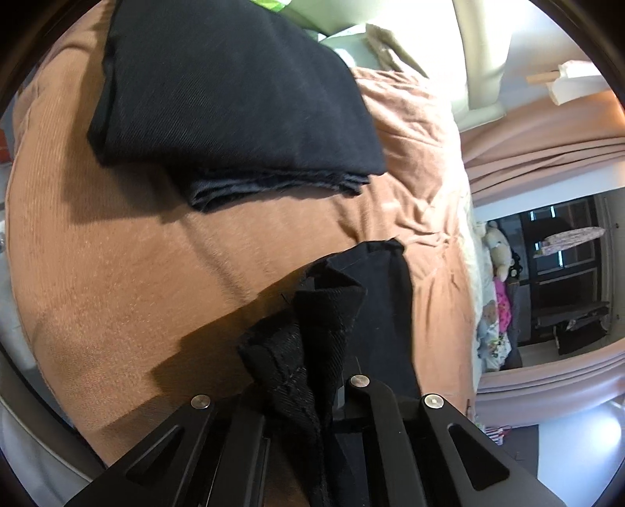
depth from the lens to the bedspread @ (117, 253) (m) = 0.08
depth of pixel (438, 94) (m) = 0.32
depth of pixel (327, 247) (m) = 0.22
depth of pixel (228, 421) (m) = 0.07
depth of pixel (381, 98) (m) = 0.30
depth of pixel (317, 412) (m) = 0.08
